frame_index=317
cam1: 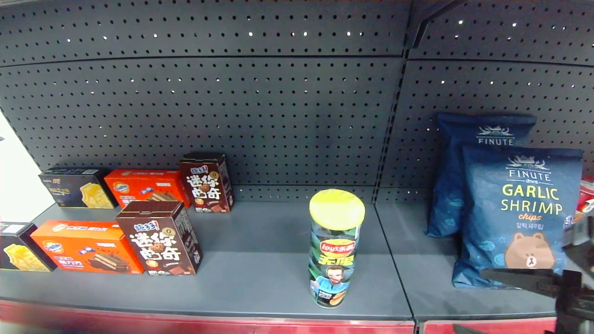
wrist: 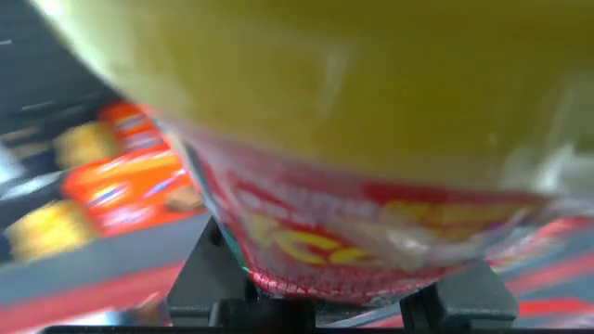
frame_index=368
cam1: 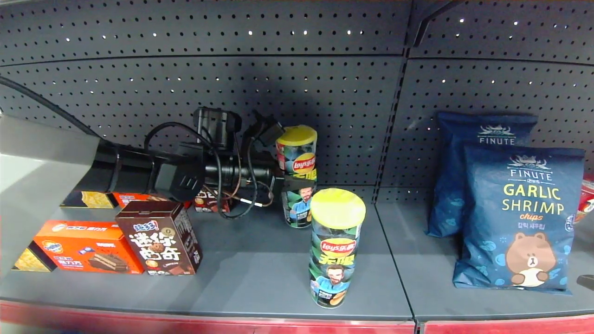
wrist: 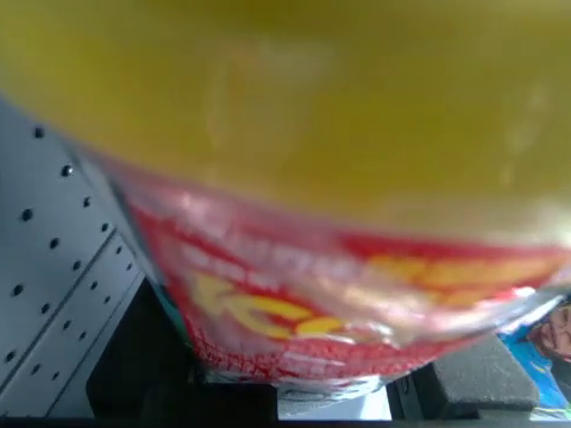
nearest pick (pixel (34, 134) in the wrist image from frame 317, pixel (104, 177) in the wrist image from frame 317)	pixel (104, 177) in the wrist image from frame 317
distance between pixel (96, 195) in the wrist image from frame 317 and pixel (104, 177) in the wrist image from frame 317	28 mm
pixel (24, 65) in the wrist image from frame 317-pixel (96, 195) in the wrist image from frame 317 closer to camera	pixel (96, 195) in the wrist image from frame 317
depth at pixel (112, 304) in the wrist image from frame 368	234 mm
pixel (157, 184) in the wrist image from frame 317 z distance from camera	382 mm
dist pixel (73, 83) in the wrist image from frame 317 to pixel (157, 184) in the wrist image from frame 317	250 mm
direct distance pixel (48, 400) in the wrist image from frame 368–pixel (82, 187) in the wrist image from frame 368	122 mm
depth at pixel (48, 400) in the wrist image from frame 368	203 mm
